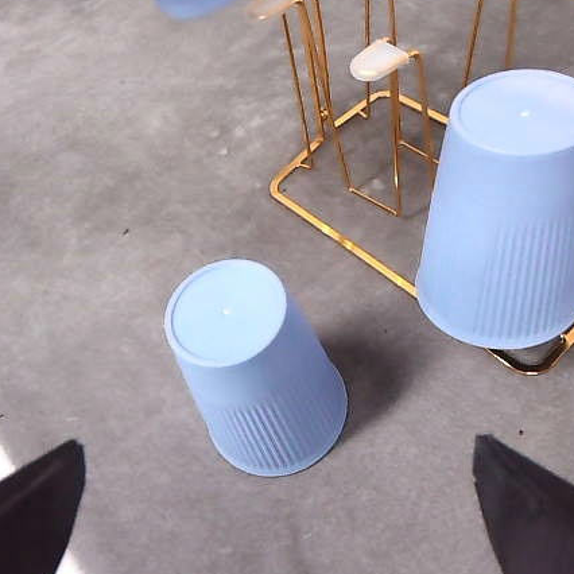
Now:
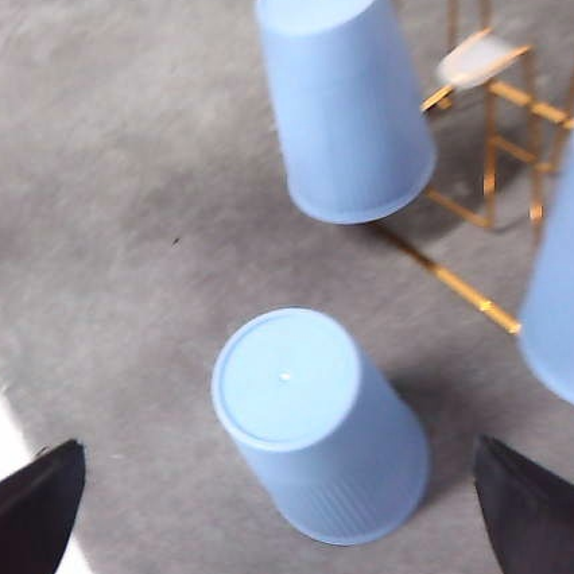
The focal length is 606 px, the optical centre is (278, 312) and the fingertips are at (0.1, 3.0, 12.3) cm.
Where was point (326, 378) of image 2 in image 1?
[260, 309]
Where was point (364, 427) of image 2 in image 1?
[291, 356]
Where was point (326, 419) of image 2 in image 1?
[259, 342]
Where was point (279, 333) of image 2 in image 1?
[222, 278]
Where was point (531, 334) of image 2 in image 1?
[423, 287]
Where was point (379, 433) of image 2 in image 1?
[304, 366]
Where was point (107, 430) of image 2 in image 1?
[61, 397]
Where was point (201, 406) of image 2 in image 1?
[149, 372]
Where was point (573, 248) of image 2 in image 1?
[450, 204]
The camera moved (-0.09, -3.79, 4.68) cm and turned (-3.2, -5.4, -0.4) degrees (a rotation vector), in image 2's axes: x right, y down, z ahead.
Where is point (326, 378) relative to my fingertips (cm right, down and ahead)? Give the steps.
Same point in image 1: (260, 309)
Lens distortion: small
With the camera's turn undone = (260, 309) rotated by (3.2, 5.4, 0.4) degrees = (317, 275)
Shift in y = 275 - 378 = -103 px
Pixels from centre = 275 - 312 = -37 px
Depth = (focal length * move down - pixels from centre * move ahead) / shift = (606 * (-3.79) - (-37) * 4.68) / (-103) = (-2296.74 - (-173.16)) / (-103) = -2123.58 / (-103) = 20.6 cm
Right of the camera = (x - centre x) * depth / focal length = (326 - 278) * 20.6 / 606 = 1.6 cm
Down from the camera = (y - centre y) * depth / focal length = (378 - 312) * 20.6 / 606 = 2.2 cm
From the fingertips = (right, down, depth) - fingertips = (1.6, 2.2, 20.6) - (0.1, 3.0, 12.3) = (1.5, -0.8, 8.3) cm
If I closed now, would that point be between the fingertips? no
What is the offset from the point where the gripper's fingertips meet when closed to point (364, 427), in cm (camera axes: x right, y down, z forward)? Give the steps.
Same point in image 1: (291, 356)
Lens distortion: small
With the camera's turn undone = (291, 356) rotated by (3.2, 5.4, 0.4) degrees = (348, 323)
Shift in y = 323 - 427 = -104 px
Pixels from centre = 323 - 312 = 11 px
Depth = (focal length * move down - pixels from centre * move ahead) / shift = (606 * (-3.79) - 11 * 4.68) / (-104) = (-2296.74 - 51.48) / (-104) = -2348.22 / (-104) = 22.6 cm
Right of the camera = (x - centre x) * depth / focal length = (364 - 278) * 22.6 / 606 = 3.2 cm
Down from the camera = (y - centre y) * depth / focal length = (427 - 312) * 22.6 / 606 = 4.3 cm
From the fingertips = (right, down, depth) - fingertips = (3.2, 4.3, 22.6) - (0.1, 3.0, 12.3) = (3.1, 1.3, 10.3) cm
If I closed now, would that point be between the fingertips? no
